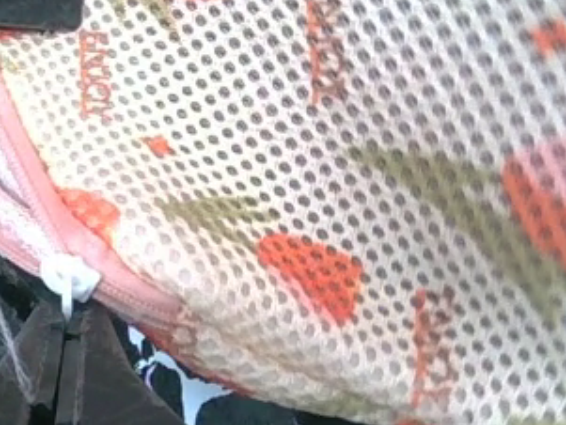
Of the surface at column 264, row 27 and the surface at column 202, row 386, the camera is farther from the surface at column 202, row 386.
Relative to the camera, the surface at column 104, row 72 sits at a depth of 15 cm.
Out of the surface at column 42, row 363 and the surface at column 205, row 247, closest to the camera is the surface at column 42, row 363.
